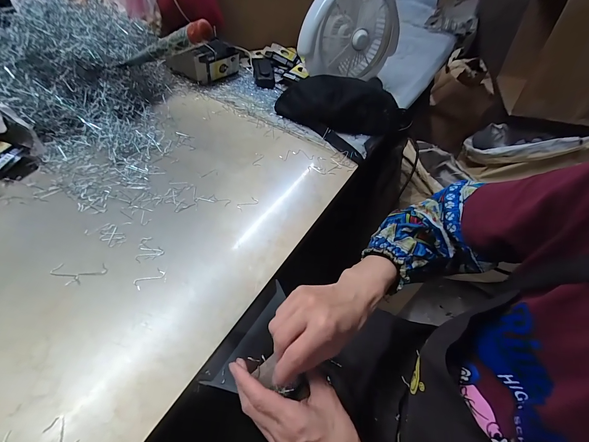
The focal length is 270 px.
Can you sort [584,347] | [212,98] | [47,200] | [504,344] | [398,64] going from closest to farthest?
[584,347]
[504,344]
[47,200]
[212,98]
[398,64]

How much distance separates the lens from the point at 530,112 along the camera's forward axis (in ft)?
2.653

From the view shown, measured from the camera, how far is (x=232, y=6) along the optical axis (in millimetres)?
749

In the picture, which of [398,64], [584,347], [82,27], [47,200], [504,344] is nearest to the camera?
[584,347]

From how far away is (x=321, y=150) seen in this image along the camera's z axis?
1.795 ft

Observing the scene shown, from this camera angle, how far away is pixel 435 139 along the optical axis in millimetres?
932

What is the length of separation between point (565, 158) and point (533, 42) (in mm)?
530

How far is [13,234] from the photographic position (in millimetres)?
362

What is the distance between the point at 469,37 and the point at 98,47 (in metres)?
1.252

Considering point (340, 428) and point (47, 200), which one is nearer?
point (340, 428)

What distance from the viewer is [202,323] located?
0.320 metres

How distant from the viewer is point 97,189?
0.424 metres

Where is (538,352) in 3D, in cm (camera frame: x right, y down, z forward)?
(19.6, 10.6, 21.4)

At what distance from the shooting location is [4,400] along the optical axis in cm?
25.7

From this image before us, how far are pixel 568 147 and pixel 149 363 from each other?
105.4 centimetres

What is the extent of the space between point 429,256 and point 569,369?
16.8 centimetres

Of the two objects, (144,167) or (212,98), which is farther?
(212,98)

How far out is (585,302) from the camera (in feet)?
0.635

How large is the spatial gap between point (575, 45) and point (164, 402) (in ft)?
3.744

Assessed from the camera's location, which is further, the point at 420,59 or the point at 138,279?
the point at 420,59

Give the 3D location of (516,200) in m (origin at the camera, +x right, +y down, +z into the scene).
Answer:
(0.232, -0.021, 0.280)

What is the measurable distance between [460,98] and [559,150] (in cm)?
29.5

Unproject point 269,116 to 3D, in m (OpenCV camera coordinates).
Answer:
(-0.056, -0.235, 0.603)
